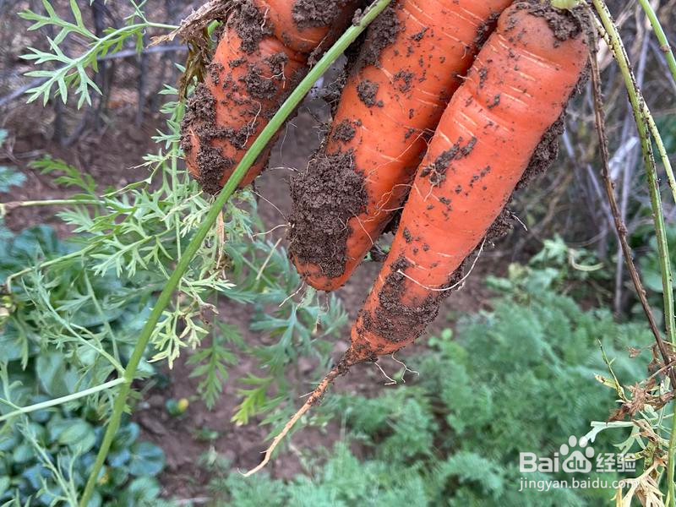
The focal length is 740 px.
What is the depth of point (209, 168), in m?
0.33
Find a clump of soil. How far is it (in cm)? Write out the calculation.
Position in the image: (324, 210)
Endpoints: (316, 264), (336, 153)
Apparent span = sqrt((336 - 316)^2 + (264 - 153)^2) = 113 px
Actual span ≈ 5.0 cm
Depth = focal length * actual span / apparent span = 740 * 5.0 / 113 = 32.7 cm
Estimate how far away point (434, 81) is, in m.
0.31
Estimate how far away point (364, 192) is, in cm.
32.8
